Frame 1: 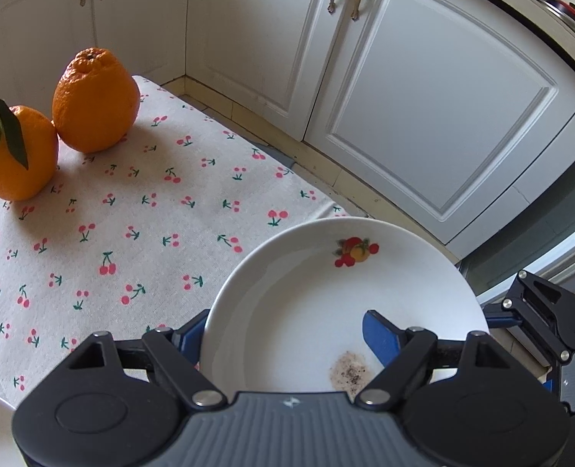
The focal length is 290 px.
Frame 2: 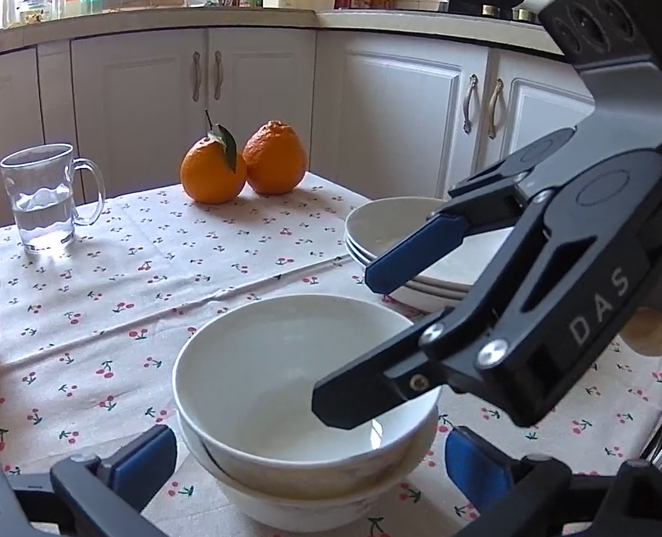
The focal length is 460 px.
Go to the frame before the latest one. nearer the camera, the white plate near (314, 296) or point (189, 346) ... Point (189, 346).
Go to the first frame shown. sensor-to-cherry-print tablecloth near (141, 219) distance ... 18.5 centimetres.
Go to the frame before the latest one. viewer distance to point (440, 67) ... 50.6 centimetres.
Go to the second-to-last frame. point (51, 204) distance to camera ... 17.3 centimetres.
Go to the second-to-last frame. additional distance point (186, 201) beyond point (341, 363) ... 5.0 centimetres.
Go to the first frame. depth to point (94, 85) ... 15.7 centimetres.
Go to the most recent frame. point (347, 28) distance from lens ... 123.5 centimetres.
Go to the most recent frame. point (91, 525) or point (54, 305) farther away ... Point (54, 305).
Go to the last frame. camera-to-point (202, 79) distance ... 119.0 centimetres.
